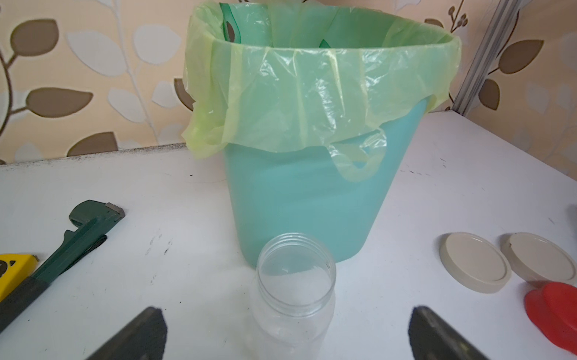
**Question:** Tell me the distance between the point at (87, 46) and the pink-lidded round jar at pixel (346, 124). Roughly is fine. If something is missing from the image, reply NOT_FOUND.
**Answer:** NOT_FOUND

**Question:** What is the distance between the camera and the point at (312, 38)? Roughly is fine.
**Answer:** About 33 centimeters.

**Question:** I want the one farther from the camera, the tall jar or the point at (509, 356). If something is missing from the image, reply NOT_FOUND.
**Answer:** The point at (509, 356).

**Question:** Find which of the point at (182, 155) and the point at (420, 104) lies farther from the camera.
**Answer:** The point at (182, 155).

